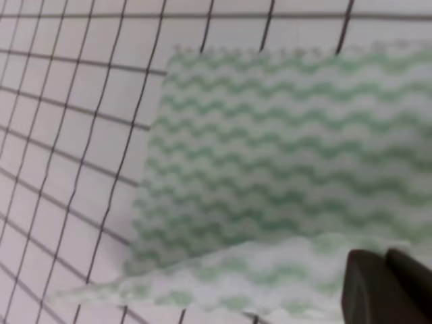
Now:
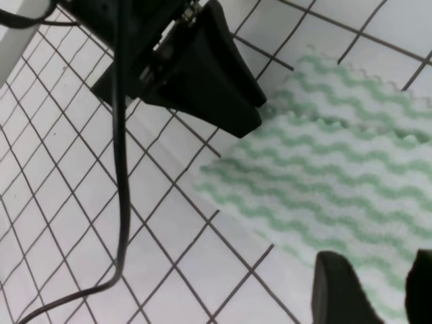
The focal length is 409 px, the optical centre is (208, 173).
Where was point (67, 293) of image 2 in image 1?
out of view
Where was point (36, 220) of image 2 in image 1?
out of view
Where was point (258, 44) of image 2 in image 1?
[130, 67]
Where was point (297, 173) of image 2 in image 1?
[202, 168]
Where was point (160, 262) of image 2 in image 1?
[116, 310]
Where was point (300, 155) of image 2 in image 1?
[198, 151]
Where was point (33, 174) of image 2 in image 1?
out of view
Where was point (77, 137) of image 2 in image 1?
[5, 223]
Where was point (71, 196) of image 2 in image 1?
[17, 282]
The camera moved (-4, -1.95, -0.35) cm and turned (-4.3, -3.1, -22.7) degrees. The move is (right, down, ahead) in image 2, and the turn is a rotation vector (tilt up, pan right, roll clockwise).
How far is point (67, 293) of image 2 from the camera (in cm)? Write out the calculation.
Match in image 1: out of view, so can't triangulate
Depth ≈ 33.7 cm
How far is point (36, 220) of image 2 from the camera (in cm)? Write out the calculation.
Match in image 1: out of view, so can't triangulate
Depth ≈ 39.4 cm
